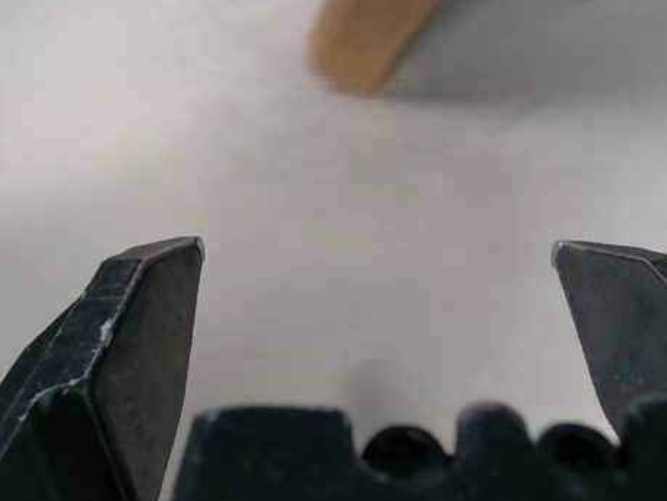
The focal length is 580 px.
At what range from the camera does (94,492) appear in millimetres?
62

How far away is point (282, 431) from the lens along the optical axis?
5.4 cm

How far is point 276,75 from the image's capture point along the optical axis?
20.7 cm

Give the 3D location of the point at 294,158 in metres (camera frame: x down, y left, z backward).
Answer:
(-0.030, 0.013, -0.189)

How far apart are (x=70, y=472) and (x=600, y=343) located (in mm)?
75

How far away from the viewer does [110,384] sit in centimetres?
6.2

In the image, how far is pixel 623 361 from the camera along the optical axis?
8.1cm

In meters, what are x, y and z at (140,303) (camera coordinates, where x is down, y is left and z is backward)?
(0.006, 0.024, -0.071)

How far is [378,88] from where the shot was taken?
0.659ft

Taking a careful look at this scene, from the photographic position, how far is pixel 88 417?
0.059 meters

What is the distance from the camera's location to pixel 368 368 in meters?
0.138

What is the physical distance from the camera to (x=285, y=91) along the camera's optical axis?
20.3 centimetres

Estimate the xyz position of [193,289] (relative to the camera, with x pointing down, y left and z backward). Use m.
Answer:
(0.007, 0.024, -0.098)
